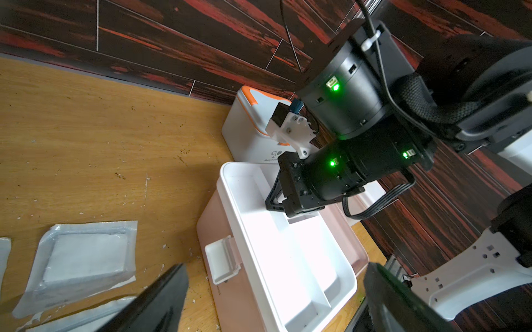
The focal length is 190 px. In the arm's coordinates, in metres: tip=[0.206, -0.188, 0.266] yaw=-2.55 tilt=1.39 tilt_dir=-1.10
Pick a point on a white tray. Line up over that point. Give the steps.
White tray: at (259, 218)
Going straight down, the gripper lands: below the image
Offset right in the image ≈ 0.053 m
Offset up in the image ≈ 0.124 m
Image right, in the arm's axes = (cos(yaw), sin(yaw)) = (cos(-2.55), sin(-2.55)) = (-0.830, -0.558)
Image up, in the arm's axes = (-sin(yaw), cos(yaw)) = (0.558, -0.830)
Move = offset right · image right + offset up · image up = 0.053 · (-0.830, -0.558) + 0.124 · (0.558, -0.830) = (0.025, -0.132) m
Goal = tip + move = (0.206, -0.188) + (0.025, -0.132) = (0.231, -0.320) m
Length of the move = √(0.025² + (-0.132)²) = 0.134 m
Already lined up (within 0.02 m)? 0.134 ≥ 0.02, so no
